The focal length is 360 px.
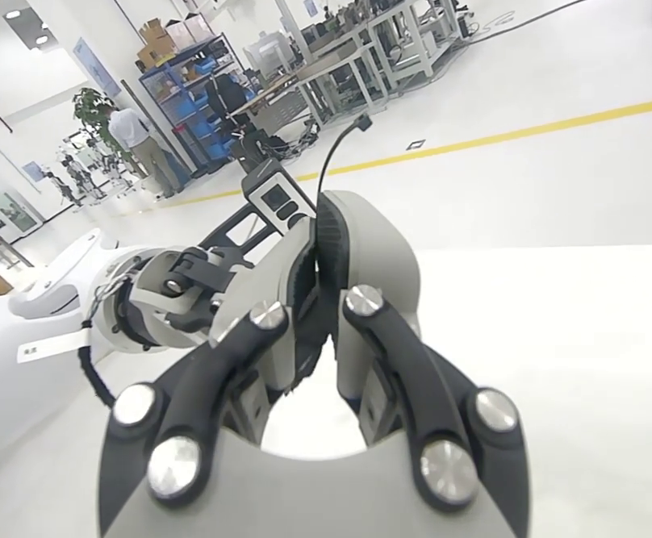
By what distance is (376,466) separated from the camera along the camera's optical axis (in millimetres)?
67

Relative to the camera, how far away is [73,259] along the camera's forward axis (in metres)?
0.275

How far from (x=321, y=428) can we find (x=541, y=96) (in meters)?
2.586

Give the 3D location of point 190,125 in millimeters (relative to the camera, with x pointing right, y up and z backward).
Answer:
(-1845, 1961, -4538)

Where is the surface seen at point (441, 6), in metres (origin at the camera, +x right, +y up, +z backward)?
(1.218, 2.774, -3.410)

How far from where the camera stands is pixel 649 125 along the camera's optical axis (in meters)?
1.575

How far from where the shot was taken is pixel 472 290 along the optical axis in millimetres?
486

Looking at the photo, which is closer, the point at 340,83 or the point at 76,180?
the point at 340,83

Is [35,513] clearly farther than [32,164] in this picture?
No

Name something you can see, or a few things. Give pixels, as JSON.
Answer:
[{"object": "zip tie", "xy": [332, 148]}]

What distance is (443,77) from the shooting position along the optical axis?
334.0 centimetres

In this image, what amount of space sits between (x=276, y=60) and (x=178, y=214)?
6.897ft

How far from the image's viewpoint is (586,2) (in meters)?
2.942

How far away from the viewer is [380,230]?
10.7 centimetres

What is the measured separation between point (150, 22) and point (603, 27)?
462.0 centimetres

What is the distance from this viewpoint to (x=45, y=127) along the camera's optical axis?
221.34 inches

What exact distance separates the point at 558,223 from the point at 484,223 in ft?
0.943
